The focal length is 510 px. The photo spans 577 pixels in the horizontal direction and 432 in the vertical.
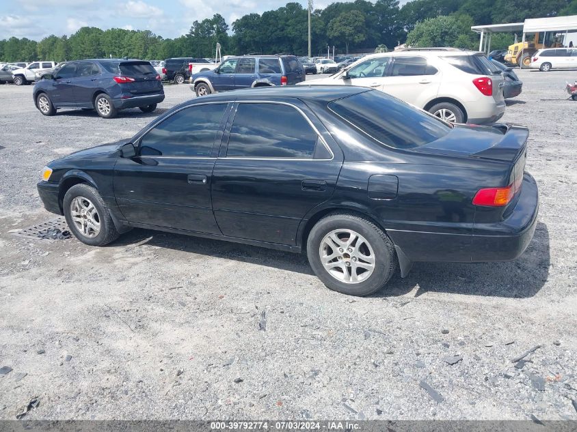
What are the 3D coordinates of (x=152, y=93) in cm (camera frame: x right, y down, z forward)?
(-418, -377, 1554)

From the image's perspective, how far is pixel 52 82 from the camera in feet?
52.9

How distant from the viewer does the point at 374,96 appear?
4.84 m

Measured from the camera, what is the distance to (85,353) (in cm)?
359

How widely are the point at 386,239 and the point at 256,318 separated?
1180mm

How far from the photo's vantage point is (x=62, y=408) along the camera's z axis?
305cm

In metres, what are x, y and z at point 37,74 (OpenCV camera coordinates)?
(-17.93, -10.18, 36.32)

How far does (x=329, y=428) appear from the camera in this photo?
9.12 ft

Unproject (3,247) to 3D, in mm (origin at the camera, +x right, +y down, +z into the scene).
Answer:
(-3210, 354, 5709)

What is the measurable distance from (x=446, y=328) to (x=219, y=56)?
148 feet

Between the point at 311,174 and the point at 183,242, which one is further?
the point at 183,242

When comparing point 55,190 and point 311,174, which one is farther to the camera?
point 55,190

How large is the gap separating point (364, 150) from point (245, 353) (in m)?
1.76

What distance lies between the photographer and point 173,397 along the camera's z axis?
3.09 metres

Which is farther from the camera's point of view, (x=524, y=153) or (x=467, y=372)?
(x=524, y=153)

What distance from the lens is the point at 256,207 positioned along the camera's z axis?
14.4 ft

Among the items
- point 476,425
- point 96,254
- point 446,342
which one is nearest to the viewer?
point 476,425

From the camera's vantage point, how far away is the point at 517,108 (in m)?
15.0

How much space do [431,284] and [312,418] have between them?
6.26ft

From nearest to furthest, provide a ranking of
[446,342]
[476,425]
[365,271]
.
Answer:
1. [476,425]
2. [446,342]
3. [365,271]

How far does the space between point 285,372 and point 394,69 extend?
29.5 feet

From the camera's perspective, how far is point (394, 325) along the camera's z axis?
3.71 meters

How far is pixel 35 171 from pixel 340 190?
23.9 ft
